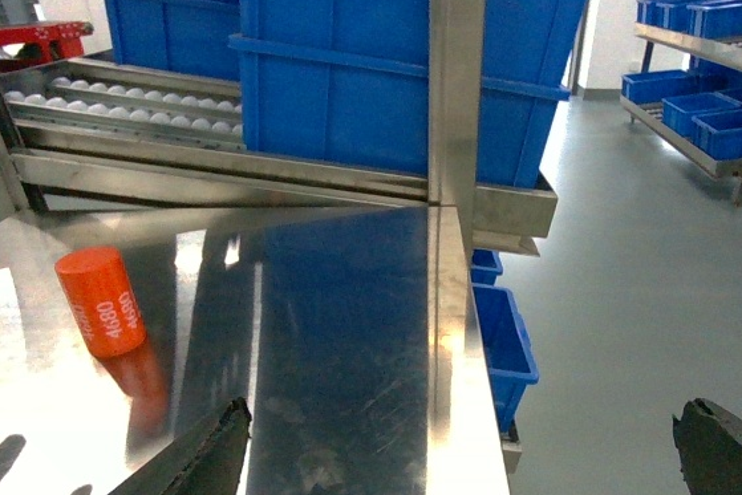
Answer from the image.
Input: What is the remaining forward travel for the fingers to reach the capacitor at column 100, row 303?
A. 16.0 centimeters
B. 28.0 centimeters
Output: B
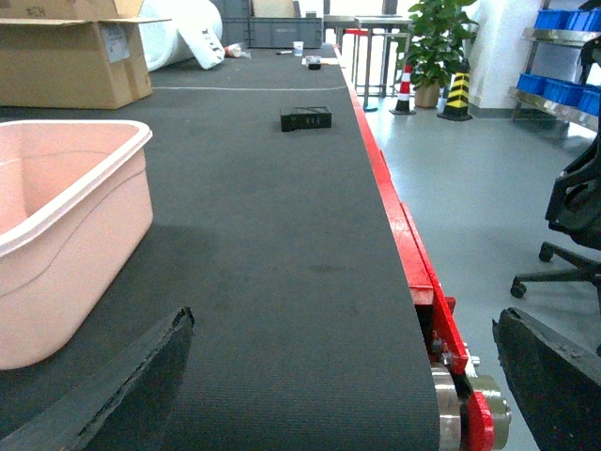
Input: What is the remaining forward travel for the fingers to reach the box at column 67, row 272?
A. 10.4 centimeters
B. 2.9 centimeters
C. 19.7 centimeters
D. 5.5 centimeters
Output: C
